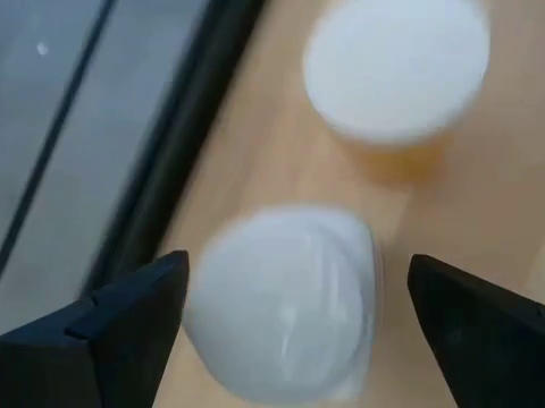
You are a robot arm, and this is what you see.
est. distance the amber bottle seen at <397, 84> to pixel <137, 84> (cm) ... 149
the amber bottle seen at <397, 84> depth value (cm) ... 9
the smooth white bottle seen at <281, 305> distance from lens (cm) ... 10
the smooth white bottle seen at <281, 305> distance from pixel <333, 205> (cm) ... 7
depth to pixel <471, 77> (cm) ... 9
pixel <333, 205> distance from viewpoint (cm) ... 16
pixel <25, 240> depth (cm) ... 148
